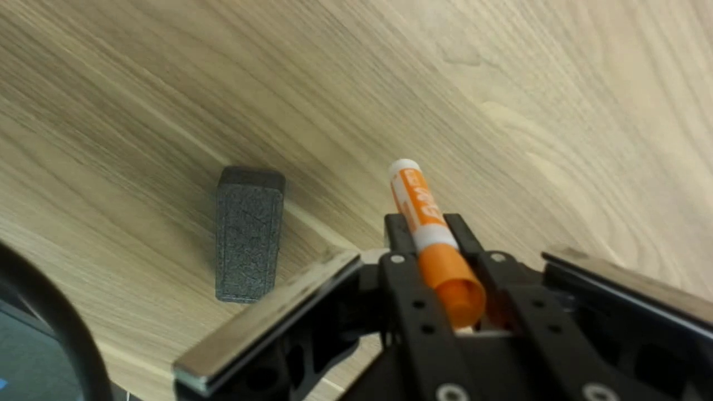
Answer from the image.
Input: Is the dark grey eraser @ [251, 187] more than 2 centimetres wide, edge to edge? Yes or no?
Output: Yes
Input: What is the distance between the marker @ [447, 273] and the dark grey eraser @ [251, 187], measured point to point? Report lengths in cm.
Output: 22.2
